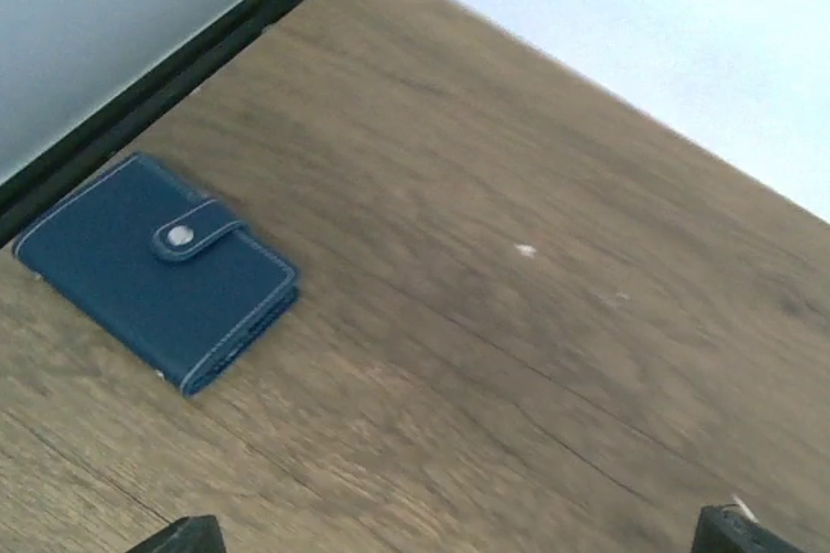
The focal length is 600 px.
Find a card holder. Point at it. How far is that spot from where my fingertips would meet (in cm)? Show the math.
Where the fingertips would meet: pixel (459, 550), depth ≈ 9.5 cm
Card holder: pixel (139, 247), depth ≈ 27.3 cm
Forward = object depth - fingertip depth = 27.3 - 9.5 = 17.8 cm
Right of the fingertips ≈ -14.6 cm
Down from the fingertips ≈ -7.4 cm
Total distance = √(forward² + right² + down²) = √(17.8² + (-14.6)² + (-7.4)²) = 24.2 cm
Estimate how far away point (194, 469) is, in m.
0.257
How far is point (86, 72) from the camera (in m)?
0.349
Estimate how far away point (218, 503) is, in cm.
25.4
